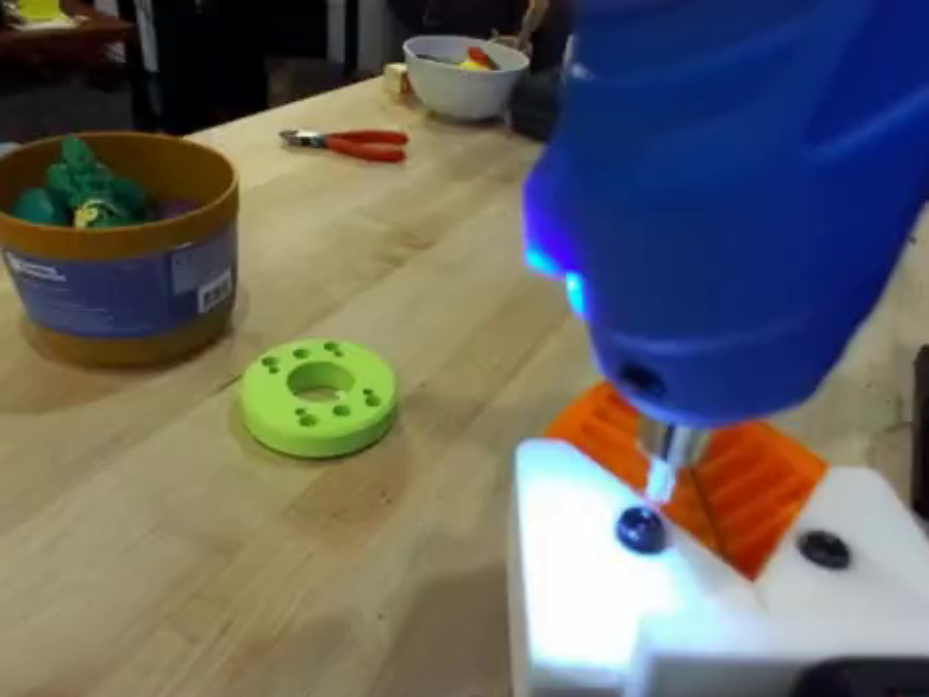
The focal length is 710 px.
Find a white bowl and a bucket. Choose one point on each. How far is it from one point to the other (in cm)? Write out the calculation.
White bowl: at (457, 73), depth ≈ 80.0 cm
Bucket: at (110, 246), depth ≈ 36.5 cm
Gap across the image ≈ 31.0 cm
Depth gap = 80.0 − 36.5 = 43.5 cm
Total distance = √(gap across the image² + depth gap²) = √(31.0² + 43.5²) = 53.4 cm
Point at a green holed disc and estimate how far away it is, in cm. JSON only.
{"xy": [317, 397], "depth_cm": 42.0}
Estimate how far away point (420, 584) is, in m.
0.33
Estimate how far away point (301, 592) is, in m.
0.32
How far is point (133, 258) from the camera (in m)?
0.37
